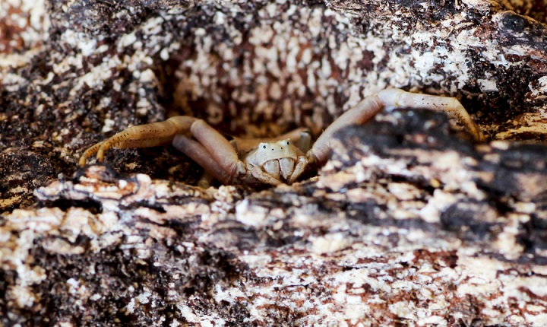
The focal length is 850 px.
The camera sees the spider at a depth of 4.5 centimetres.
The range from the camera to the spot at (167, 187) is 4.0 centimetres.
In the real scene, the spot at (167, 255) and the spider @ (270, 150) are separated by 0.8 centimetres, point to point.
The spot at (167, 255) is at a depth of 4.1 centimetres.
Relative to the camera, the spot at (274, 7) sits at a depth of 5.0 centimetres.
Measured from the camera, the spot at (481, 271) is 3.9 centimetres away.
Measured point to point, the spot at (274, 7) and the spot at (167, 187) are 1.5 centimetres apart.
